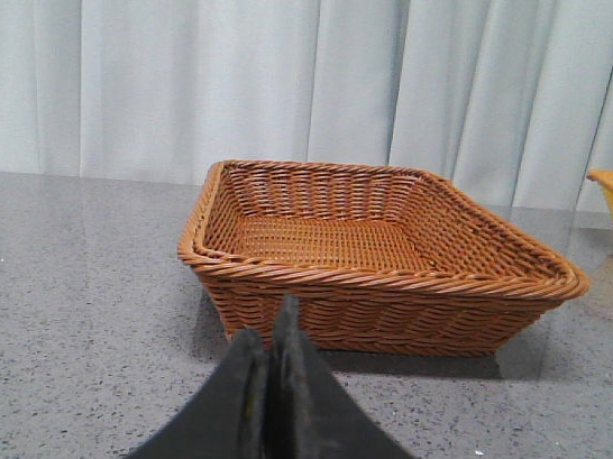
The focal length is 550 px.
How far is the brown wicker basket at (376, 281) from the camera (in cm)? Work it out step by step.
Real size ≈ 24.0 cm
Opposite edges: (177, 247), (582, 271)
Size in pixels = √((582 − 177)² + (271 − 247)²) = 406 px
Distance = focal length × real size / size in pixels = 550 × 24.0 / 406 = 32.5 cm
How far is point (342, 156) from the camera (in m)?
0.78
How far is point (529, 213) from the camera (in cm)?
76.4
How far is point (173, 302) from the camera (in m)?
0.40
